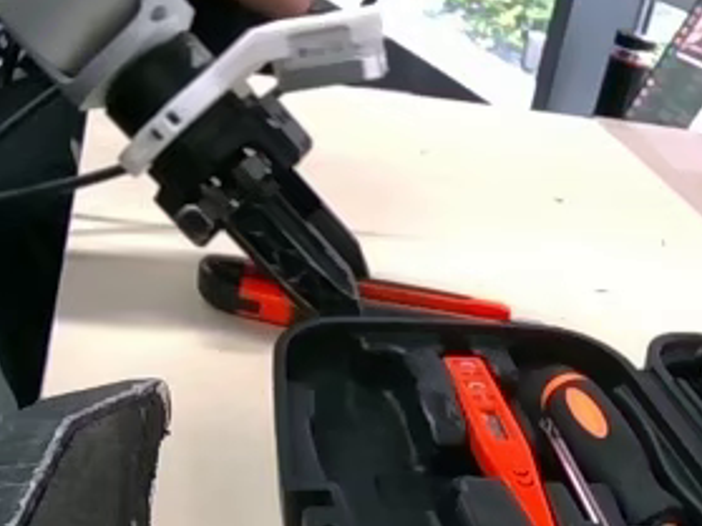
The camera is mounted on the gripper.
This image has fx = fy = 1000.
Operator: Any idea how far the spot at column 315, row 265 is from the spot at column 356, row 371 (inches)?
Robot: approx. 2.0 inches
Operator: What distance is there between the spot at column 632, row 391 and the spot at column 11, row 492 (inches)?
Robot: approx. 12.8 inches
Operator: Do you think the spot at column 315, row 265 or the spot at column 688, row 212 is closer to the camera?
Robot: the spot at column 315, row 265
Operator: How far from the camera would you say the spot at column 356, row 371 is (inches)?
Robot: approx. 14.4 inches
Operator: Compute the depth of the spot at column 366, row 11 in camera coordinates. (Unit: inches)
Robot: approx. 15.0 inches
Operator: How far from the spot at column 688, row 212 is the spot at column 466, row 517 (inches)?
Robot: approx. 16.6 inches
Operator: What's the camera-distance offset of the spot at column 632, row 391 beyond the spot at column 11, row 492 (inches)?
Robot: approx. 11.7 inches
